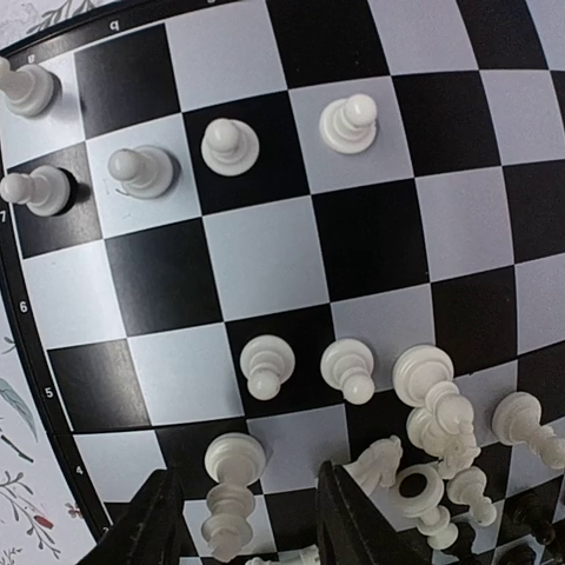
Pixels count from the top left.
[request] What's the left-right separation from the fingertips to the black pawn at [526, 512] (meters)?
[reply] Right 0.112 meters.
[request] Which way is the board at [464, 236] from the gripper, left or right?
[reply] Right.
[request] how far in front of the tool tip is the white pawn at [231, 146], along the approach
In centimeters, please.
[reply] 4.3 centimeters.
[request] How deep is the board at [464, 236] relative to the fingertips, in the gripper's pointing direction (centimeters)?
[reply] 4.1 centimeters.
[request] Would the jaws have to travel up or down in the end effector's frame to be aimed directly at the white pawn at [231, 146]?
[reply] Up.
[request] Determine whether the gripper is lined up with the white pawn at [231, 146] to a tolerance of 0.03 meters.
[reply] No.
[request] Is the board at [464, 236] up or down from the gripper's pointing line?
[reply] Up.
